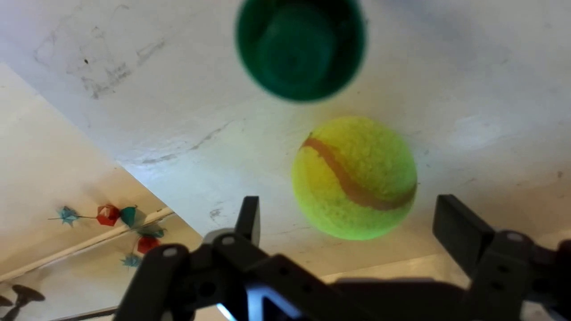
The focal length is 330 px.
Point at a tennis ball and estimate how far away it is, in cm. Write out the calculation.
Position in the image: (353, 170)
Edge pixels: (292, 178), (416, 178)
Span in pixels = 416 - 292 = 124 px
Actual span ≈ 5.7 cm
Distance = focal length · actual span / span in pixels = 330 · 5.7 / 124 = 15.2 cm
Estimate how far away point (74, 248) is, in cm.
73.9
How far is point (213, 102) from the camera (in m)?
0.18
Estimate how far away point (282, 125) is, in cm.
18.7
